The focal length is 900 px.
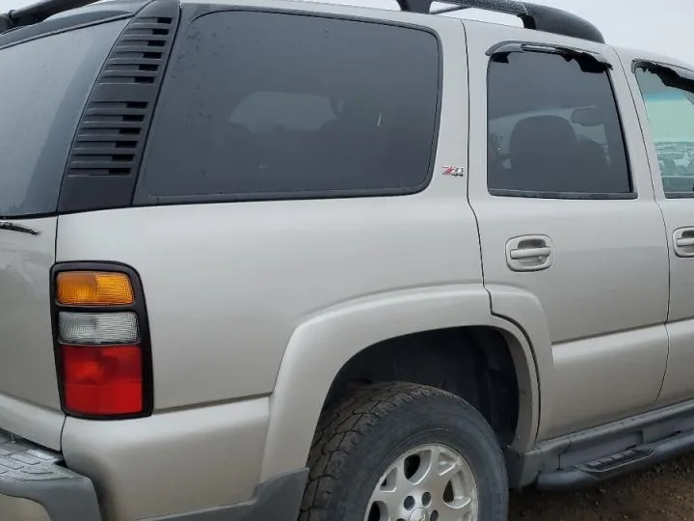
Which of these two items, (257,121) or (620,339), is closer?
(257,121)

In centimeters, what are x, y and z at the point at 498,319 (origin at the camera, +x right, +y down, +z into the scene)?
(48, 19, 280)

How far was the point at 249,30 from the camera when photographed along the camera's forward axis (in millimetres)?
2522

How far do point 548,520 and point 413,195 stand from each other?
172 cm

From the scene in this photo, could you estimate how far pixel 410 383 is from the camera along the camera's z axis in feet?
9.12

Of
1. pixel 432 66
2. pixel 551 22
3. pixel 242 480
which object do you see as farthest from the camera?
pixel 551 22

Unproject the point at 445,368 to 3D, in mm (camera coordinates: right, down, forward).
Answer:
(340, 369, 3071)

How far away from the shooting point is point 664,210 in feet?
11.1

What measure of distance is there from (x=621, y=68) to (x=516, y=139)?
733mm

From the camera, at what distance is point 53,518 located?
2.11m

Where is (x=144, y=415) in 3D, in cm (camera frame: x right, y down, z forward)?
(-49, 37, 218)

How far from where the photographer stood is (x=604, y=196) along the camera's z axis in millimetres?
3240

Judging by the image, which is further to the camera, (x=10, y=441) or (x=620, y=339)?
(x=620, y=339)

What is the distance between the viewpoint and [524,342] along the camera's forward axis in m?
2.90

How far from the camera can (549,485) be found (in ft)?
10.2

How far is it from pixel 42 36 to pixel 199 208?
883 mm

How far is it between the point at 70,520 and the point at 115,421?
25cm

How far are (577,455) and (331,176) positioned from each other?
1453 mm

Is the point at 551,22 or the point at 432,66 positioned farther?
the point at 551,22

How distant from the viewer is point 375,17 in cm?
283

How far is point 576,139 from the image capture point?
326 centimetres

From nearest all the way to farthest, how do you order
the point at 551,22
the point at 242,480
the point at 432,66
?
the point at 242,480 → the point at 432,66 → the point at 551,22

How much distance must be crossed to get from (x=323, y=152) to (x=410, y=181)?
0.99 ft
